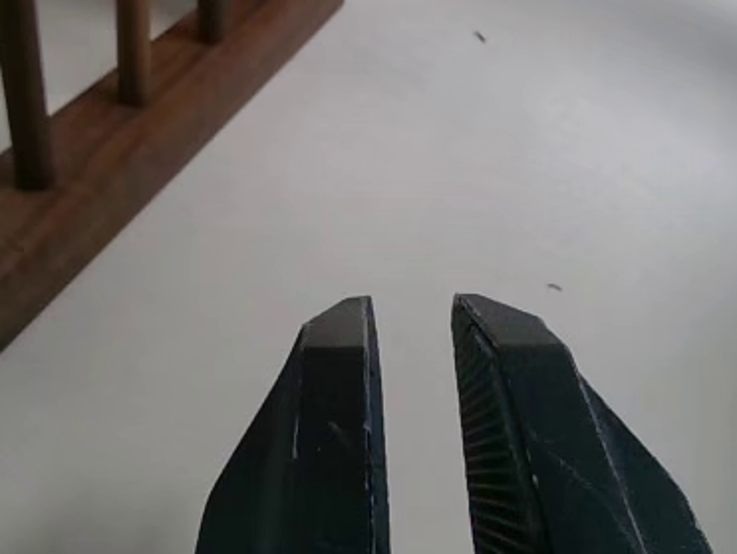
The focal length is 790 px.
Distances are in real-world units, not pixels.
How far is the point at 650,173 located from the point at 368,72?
0.094m

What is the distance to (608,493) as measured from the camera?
0.065 metres

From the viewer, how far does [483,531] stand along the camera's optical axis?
80 mm

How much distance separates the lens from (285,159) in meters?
0.214

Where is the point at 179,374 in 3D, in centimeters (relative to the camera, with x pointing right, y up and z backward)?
(-3.9, -2.0, -15.9)

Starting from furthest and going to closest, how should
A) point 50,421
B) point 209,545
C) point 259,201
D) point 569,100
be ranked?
point 569,100, point 259,201, point 50,421, point 209,545

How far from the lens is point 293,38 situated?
245 millimetres

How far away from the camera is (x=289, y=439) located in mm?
70

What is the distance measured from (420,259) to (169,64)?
0.272 feet

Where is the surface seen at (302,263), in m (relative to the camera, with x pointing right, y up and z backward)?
(-0.016, 0.003, -0.188)

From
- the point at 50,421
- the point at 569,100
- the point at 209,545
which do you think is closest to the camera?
the point at 209,545

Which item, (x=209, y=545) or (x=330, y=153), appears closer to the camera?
(x=209, y=545)

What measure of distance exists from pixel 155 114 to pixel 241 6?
63 millimetres

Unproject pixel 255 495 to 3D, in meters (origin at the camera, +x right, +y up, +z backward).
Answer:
(-0.010, -0.018, -0.066)

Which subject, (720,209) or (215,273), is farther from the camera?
(720,209)

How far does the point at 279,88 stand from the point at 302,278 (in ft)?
0.264

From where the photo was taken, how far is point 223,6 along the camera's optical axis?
21.1 centimetres

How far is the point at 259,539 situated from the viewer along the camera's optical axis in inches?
2.46

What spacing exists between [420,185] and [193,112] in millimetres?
64

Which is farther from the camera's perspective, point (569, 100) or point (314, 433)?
point (569, 100)

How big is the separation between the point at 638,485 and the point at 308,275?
12.5cm

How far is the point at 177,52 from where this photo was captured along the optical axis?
0.208 m

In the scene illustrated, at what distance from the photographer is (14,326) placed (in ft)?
0.501
